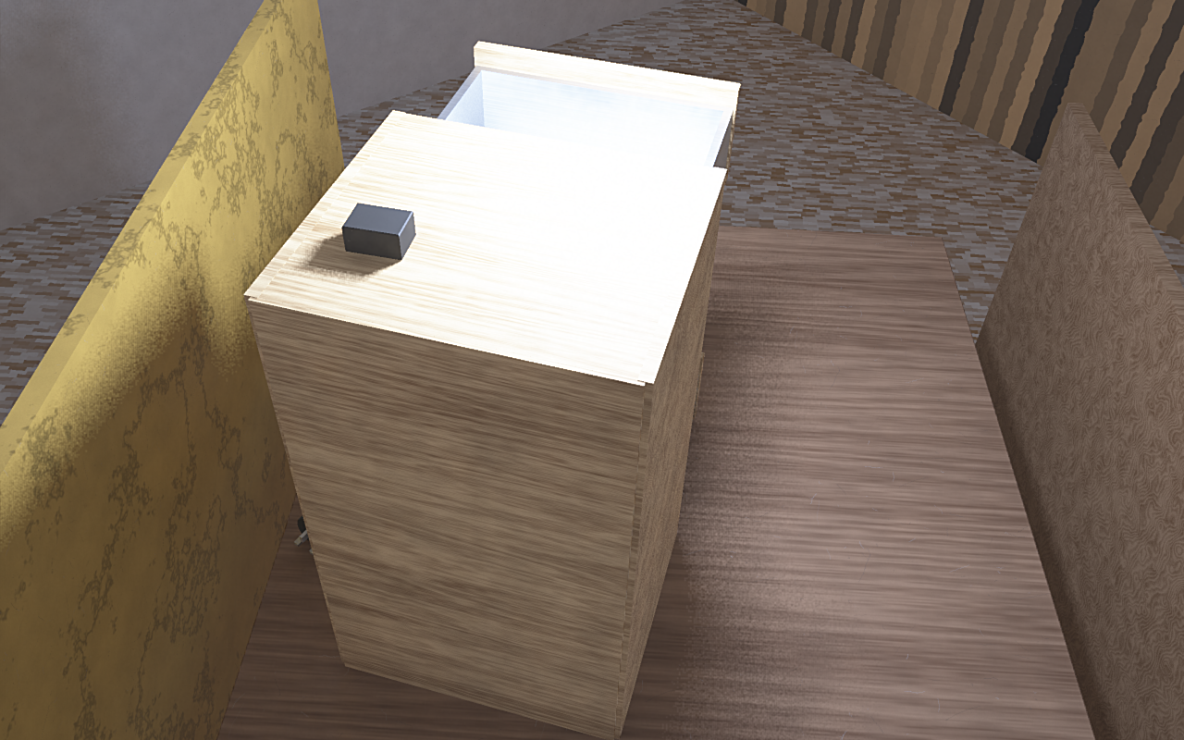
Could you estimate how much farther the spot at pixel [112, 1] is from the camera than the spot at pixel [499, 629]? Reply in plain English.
Depth difference is 191 cm.
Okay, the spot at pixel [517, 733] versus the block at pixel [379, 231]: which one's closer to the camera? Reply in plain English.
the block at pixel [379, 231]
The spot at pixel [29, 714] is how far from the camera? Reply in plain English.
78 cm or so.
